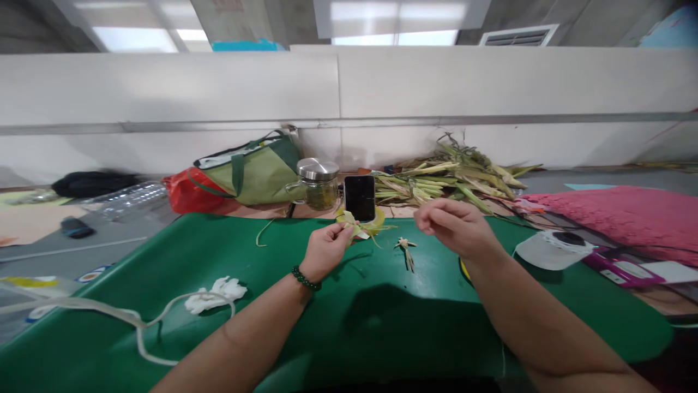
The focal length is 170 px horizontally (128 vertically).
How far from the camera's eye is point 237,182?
41.1 centimetres

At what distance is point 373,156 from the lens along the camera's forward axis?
0.701 meters

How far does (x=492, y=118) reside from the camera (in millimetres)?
592

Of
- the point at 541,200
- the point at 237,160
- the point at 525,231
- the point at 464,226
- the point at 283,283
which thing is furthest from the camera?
the point at 541,200

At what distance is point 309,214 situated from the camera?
502 mm

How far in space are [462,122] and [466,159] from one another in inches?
6.81

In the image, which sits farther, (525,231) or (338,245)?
(525,231)

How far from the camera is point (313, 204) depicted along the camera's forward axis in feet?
1.656

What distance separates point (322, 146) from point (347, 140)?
0.098 m

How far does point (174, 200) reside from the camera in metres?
0.477

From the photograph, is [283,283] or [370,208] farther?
[370,208]

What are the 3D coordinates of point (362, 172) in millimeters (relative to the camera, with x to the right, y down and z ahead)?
(74, -158, 764)

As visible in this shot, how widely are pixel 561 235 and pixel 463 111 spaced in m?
0.545

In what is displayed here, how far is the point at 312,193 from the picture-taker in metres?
0.470

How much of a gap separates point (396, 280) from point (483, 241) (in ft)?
0.663

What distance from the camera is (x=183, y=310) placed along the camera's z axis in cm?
27.2

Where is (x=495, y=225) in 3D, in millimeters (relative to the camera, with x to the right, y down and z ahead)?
(414, 99, 471)

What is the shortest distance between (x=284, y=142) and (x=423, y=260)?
540 mm

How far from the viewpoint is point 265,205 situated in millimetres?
573

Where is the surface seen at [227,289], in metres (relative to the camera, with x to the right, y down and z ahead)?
(-0.206, 0.208, 0.296)

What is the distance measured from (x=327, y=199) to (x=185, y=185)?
0.444m

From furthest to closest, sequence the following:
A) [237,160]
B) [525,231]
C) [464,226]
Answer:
[525,231], [237,160], [464,226]
